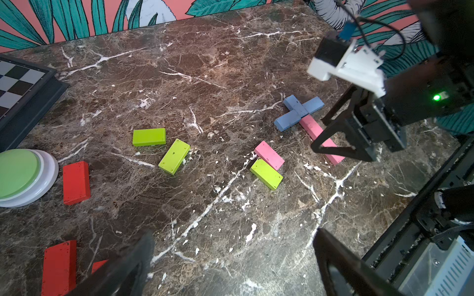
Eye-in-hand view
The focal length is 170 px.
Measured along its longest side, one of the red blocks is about 0.063 m.
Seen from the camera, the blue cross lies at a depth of 0.407 m.
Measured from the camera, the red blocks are 0.269 m away.
